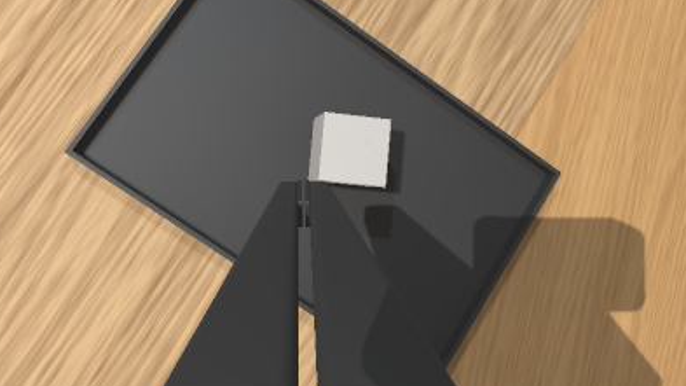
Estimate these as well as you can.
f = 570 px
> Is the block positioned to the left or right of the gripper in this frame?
right
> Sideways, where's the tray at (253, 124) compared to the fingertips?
left: 0.022 meters
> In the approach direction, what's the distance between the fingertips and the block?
around 0.070 meters
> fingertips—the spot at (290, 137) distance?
around 0.098 meters
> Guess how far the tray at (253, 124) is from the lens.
around 0.266 meters
